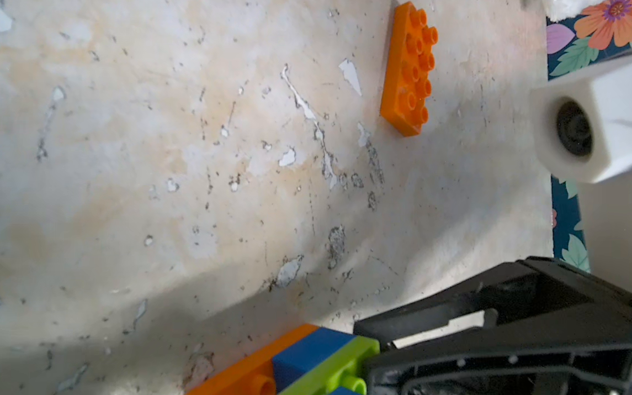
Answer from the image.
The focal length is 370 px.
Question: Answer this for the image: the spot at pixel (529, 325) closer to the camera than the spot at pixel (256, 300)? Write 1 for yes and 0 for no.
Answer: 1

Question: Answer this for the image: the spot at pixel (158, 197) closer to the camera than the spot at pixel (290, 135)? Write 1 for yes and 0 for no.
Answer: 1

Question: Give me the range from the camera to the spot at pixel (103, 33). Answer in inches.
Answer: about 4.3 inches

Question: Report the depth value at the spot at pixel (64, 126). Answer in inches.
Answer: about 3.9 inches

